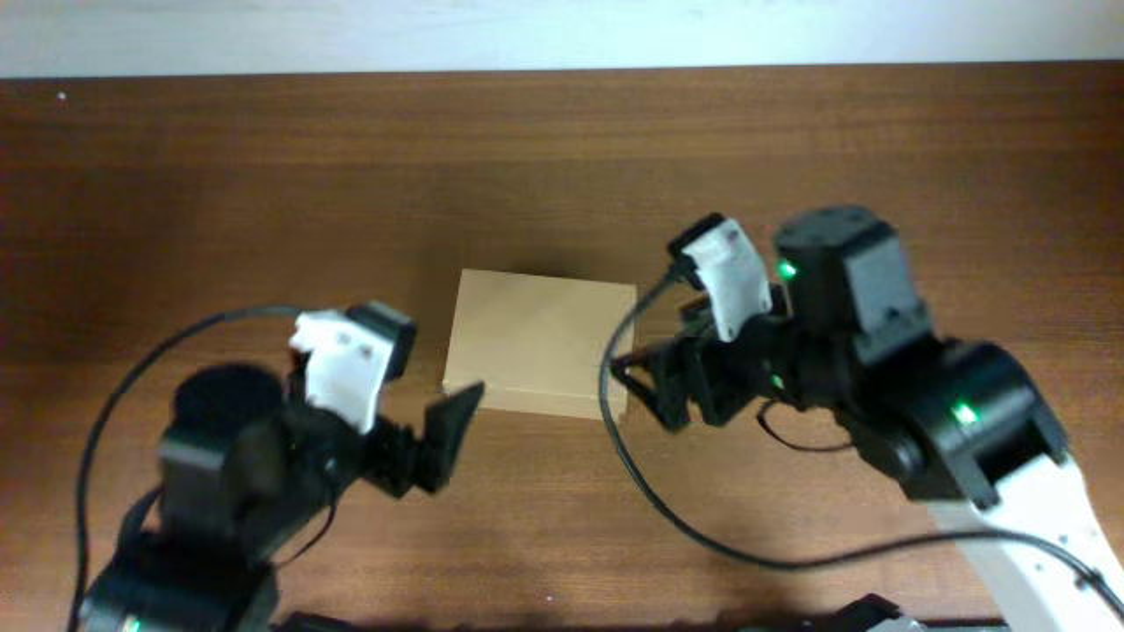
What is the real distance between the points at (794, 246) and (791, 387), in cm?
10.2
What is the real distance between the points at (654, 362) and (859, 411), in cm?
14.0
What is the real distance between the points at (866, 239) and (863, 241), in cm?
0.2
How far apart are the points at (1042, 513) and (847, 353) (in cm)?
13.0
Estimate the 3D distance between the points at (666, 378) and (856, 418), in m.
0.137
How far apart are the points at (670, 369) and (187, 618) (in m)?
0.316
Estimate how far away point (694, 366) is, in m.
0.532
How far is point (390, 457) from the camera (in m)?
0.532
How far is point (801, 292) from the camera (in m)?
0.465
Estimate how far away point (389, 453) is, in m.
0.531
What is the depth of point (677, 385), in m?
0.544
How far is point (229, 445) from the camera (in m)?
0.410
